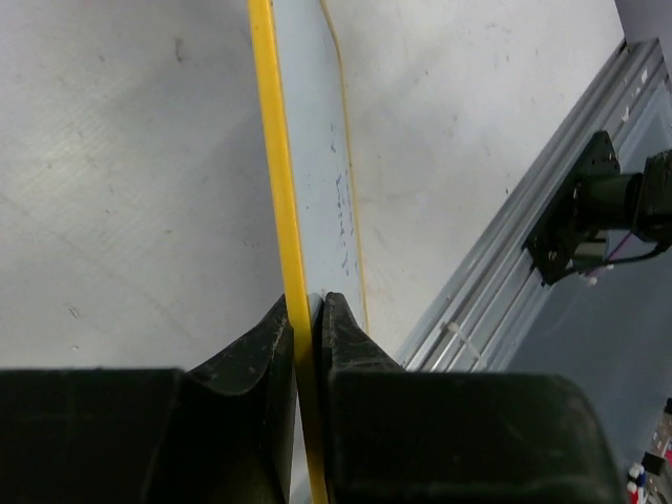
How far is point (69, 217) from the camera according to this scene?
0.219 meters

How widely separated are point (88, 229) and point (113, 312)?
0.159ft

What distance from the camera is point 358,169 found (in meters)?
0.316

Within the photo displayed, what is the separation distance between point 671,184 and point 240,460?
0.470 meters

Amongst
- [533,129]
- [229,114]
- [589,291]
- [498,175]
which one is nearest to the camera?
[229,114]

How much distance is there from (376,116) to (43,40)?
0.711ft

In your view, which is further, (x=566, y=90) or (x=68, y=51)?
(x=566, y=90)

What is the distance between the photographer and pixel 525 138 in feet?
1.407

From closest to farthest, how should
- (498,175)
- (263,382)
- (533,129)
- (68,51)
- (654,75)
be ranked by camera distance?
(263,382)
(68,51)
(498,175)
(533,129)
(654,75)

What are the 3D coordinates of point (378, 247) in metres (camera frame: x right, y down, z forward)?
(0.041, -0.007, 0.333)

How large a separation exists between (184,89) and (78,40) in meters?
0.057

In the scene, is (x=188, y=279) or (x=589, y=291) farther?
(x=589, y=291)

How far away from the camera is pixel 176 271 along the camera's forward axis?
0.822ft

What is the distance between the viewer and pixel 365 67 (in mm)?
315

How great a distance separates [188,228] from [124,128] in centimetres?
6.6

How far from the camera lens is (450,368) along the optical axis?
0.394m

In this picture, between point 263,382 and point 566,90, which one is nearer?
point 263,382

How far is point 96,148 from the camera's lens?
223 mm

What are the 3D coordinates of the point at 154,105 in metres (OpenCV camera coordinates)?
(-0.101, -0.087, 0.238)

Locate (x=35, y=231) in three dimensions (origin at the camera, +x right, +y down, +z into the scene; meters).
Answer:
(-0.152, -0.013, 0.211)

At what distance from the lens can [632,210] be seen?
0.420 m

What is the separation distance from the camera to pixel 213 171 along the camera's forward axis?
0.259m

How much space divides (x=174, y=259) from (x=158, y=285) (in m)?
0.018
